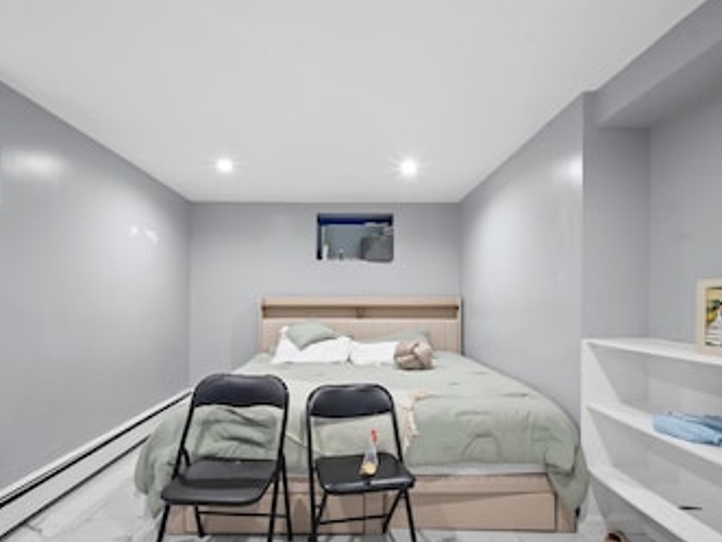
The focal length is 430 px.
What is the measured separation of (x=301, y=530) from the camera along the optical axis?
209cm

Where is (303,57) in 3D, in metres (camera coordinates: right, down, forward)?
(-0.26, -0.94, 2.02)

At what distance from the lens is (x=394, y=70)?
2.13 meters

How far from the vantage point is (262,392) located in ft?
6.81

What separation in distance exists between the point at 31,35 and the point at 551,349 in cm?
302

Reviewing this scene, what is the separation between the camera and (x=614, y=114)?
2.20 meters

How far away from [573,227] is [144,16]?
2.25m

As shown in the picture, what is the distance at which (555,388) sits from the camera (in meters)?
2.50

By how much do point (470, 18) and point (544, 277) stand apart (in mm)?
1581

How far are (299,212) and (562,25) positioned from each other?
10.6 feet

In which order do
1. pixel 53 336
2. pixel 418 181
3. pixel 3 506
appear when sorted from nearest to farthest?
pixel 3 506
pixel 53 336
pixel 418 181

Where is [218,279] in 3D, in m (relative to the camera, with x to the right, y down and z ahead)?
(-1.55, 0.14, 4.61)

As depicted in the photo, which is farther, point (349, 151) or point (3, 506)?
point (349, 151)

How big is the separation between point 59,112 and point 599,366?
3.36 m

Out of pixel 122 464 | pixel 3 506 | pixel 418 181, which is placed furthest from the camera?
pixel 418 181

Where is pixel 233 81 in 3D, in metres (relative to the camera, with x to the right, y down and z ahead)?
(-0.64, -0.93, 2.23)

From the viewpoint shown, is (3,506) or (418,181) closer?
(3,506)

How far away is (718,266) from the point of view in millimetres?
1900

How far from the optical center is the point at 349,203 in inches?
183

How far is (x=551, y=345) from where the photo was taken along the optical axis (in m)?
2.59

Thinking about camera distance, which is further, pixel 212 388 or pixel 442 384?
pixel 442 384

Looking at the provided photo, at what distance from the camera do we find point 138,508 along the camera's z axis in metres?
2.36

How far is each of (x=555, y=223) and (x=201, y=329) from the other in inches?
142
